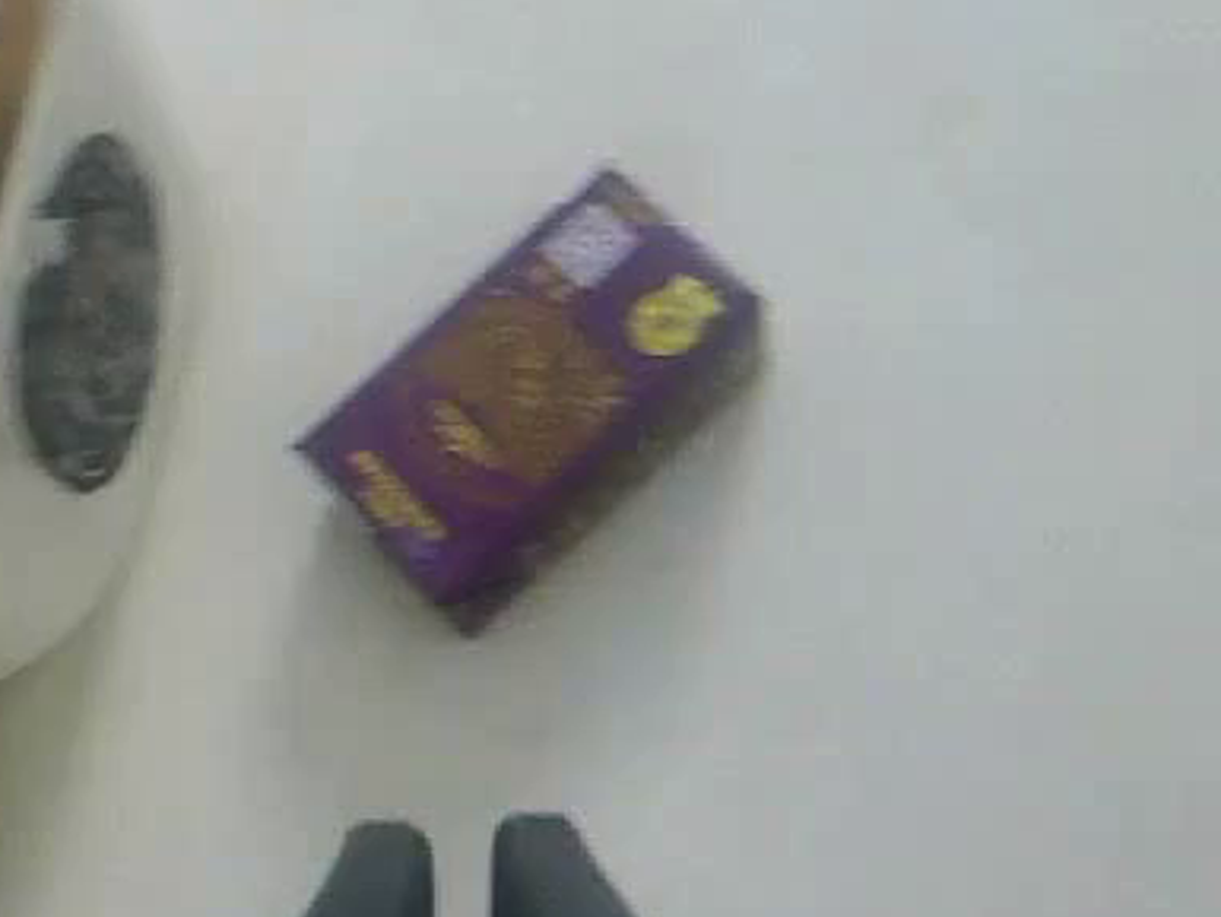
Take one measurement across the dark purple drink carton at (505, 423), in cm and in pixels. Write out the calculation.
True size ~ 8.5 cm
Edge pixels: (379, 545), (695, 242)
Size in pixels = sqrt((695 - 379)**2 + (545 - 242)**2) = 438 px
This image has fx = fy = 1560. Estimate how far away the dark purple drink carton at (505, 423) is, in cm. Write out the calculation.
Depth = focal length * true size / size in pixels = 1560 * 8.5 / 438 = 30.3 cm
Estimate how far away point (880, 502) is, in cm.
31.4
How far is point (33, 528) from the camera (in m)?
0.315
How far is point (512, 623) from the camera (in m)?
0.327
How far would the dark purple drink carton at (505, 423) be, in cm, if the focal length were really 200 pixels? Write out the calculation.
Depth = focal length * true size / size in pixels = 200 * 8.5 / 438 = 3.9 cm
